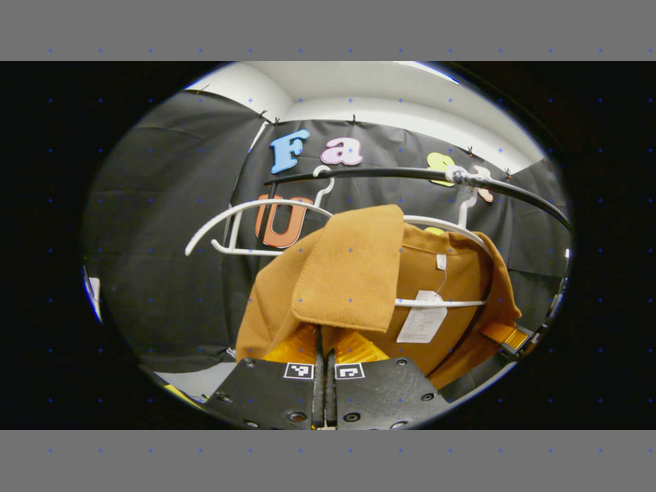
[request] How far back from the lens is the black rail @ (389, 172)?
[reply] 7.1 in
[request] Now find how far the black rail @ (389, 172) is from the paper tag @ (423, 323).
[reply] 8.1 in
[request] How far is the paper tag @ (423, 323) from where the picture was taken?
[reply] 5.2 in
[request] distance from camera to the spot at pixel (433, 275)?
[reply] 5.2 in
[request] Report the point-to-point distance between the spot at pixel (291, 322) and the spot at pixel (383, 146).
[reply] 36.5 in
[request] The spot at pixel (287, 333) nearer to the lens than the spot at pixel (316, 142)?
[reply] yes
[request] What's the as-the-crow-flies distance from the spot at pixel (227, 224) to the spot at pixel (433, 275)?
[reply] 36.6 in
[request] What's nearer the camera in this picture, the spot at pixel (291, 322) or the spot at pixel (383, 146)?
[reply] the spot at pixel (291, 322)
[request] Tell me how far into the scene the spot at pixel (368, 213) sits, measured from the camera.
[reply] 4.6 in
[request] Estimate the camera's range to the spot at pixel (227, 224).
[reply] 30.5 in
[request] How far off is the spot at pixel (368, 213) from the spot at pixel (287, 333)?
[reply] 4.4 in
